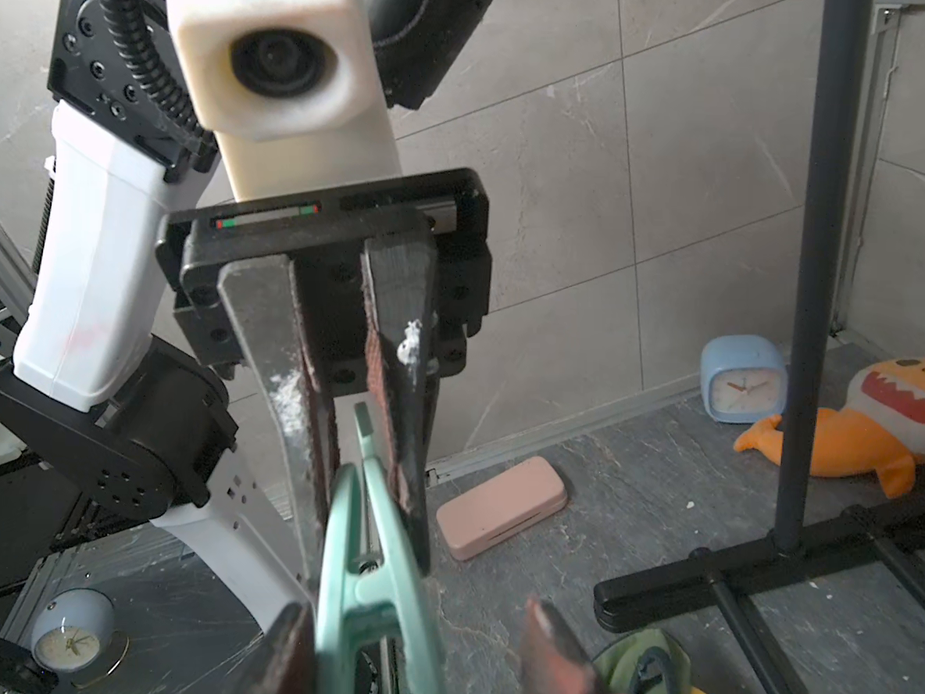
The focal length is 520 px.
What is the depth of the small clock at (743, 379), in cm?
62.2
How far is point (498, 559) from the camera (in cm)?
63.9
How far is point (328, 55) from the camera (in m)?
0.10
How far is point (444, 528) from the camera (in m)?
0.67
